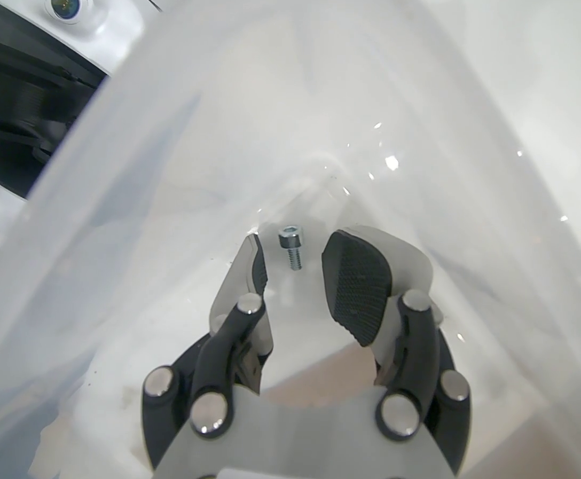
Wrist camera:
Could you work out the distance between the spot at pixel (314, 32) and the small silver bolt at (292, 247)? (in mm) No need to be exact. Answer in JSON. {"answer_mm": 88}
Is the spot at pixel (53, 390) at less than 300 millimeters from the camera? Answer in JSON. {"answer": true}
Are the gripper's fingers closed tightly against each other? No, they're apart.
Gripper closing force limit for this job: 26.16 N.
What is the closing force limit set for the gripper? The closing force limit is 26.16 N.
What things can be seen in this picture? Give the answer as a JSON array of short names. ["gripper with two fingers", "small screw", "translucent container"]
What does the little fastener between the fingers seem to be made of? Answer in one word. Metal
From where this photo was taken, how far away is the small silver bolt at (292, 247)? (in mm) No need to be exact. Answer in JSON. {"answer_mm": 115}
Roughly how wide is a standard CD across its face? About 12 cm
